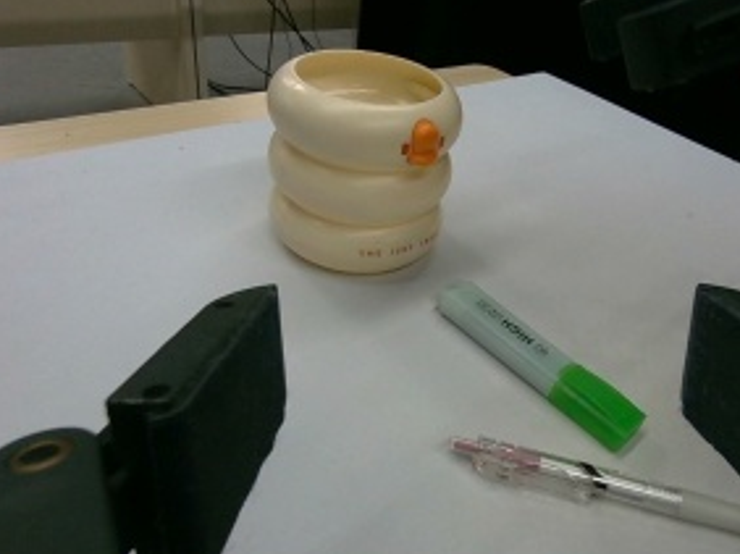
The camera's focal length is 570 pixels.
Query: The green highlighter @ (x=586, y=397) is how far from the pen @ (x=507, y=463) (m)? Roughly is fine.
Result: Somewhere around 0.05 metres.
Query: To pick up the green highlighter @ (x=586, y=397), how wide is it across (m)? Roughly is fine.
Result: Close to 0.02 metres.
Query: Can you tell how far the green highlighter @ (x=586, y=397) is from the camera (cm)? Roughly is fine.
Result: 26 centimetres.
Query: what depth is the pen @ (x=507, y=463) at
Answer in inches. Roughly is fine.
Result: 9 inches from the camera.
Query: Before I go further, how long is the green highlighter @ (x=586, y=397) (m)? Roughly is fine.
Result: Best guess, 0.12 metres.
